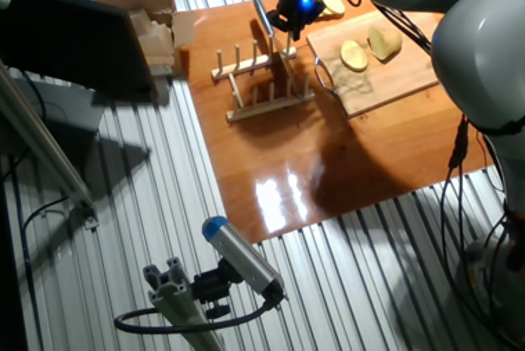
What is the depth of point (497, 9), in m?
0.832
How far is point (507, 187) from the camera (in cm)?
97.2
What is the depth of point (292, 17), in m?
1.253
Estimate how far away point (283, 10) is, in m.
1.236
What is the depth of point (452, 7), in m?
0.940
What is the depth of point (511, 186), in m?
0.959
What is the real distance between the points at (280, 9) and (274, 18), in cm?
2.5
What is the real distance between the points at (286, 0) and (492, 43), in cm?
50.7
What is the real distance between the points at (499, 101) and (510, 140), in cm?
8.5
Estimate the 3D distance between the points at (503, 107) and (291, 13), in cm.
54.1
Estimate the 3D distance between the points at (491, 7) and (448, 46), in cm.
7.7
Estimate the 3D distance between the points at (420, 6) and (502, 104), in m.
0.200
